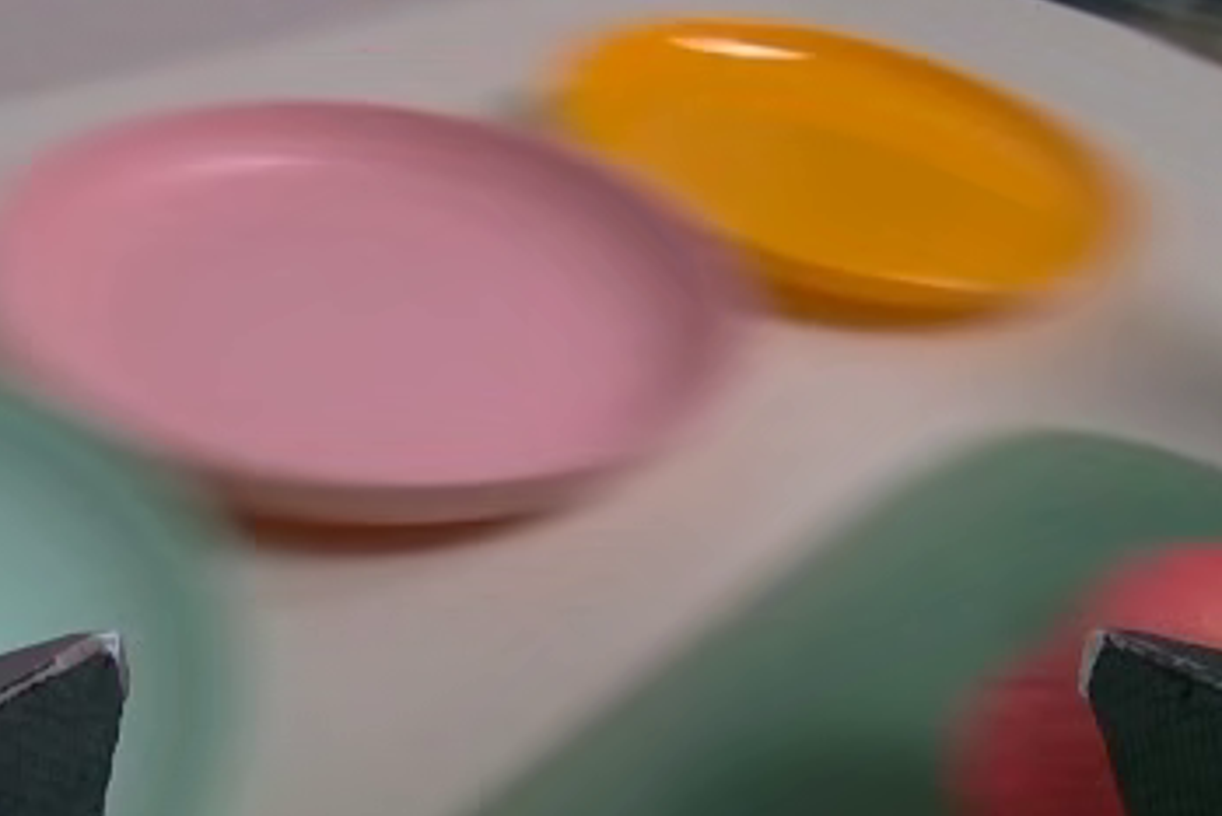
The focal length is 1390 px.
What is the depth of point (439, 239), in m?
0.391
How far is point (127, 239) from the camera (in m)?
0.360
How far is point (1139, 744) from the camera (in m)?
0.096
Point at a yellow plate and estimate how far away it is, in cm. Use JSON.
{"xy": [975, 169], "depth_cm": 50.1}
